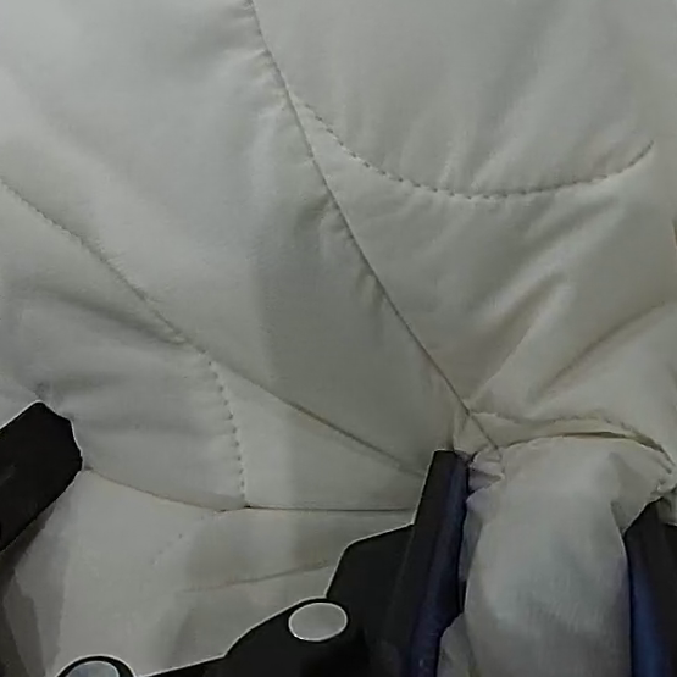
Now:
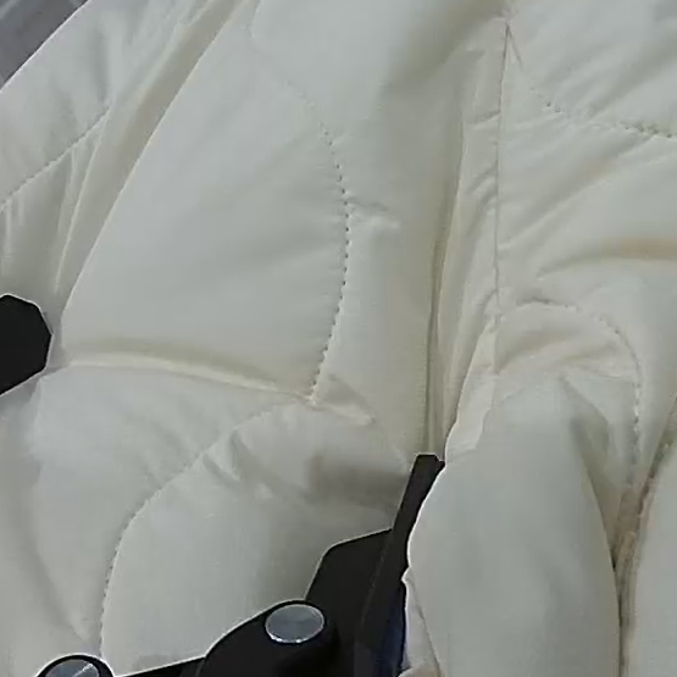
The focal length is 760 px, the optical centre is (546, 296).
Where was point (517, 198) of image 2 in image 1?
moved
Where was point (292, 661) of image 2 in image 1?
on the gripper
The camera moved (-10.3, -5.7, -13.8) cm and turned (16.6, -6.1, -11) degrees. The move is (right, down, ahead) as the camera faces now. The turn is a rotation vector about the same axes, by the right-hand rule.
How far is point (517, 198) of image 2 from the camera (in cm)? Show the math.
Match in image 1: it moved, so can't triangulate
Depth by eye ≈ 12.0 cm
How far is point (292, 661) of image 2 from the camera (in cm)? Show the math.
Match in image 1: it moves with the camera, so can't triangulate
Depth by eye ≈ 7.2 cm
